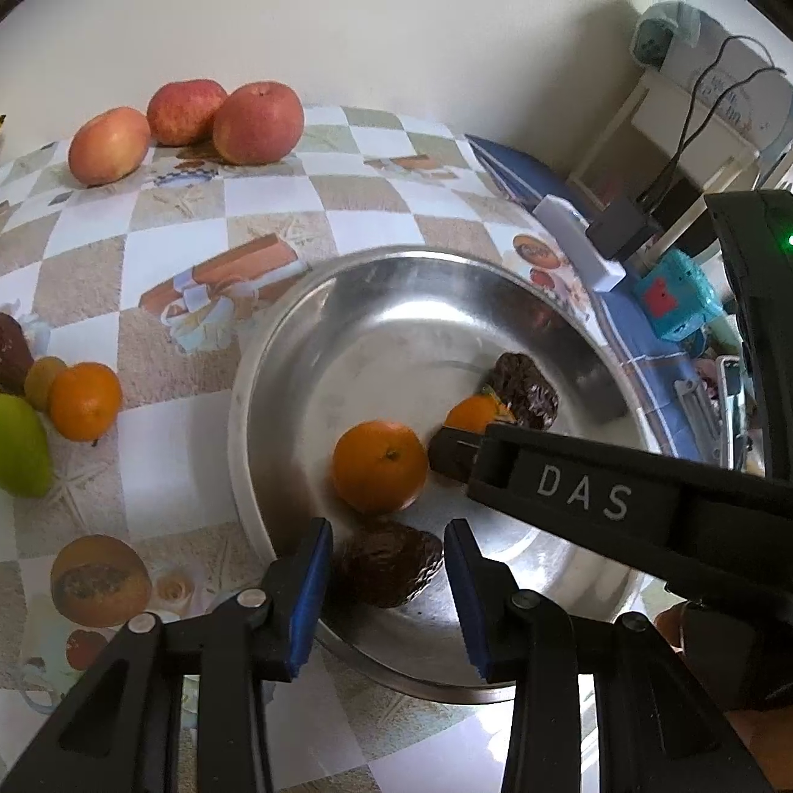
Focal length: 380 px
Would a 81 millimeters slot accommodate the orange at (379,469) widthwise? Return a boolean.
True
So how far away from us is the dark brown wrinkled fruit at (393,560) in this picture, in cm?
Measured from the camera, the dark brown wrinkled fruit at (393,560) is 12.7 centimeters away.
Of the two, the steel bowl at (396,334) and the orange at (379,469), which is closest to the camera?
Of the steel bowl at (396,334) and the orange at (379,469), the camera is closer to the orange.
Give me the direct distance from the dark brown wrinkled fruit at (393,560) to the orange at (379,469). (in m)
In the real scene, the dark brown wrinkled fruit at (393,560) and the orange at (379,469) are separated by 0.034 meters, point to point.
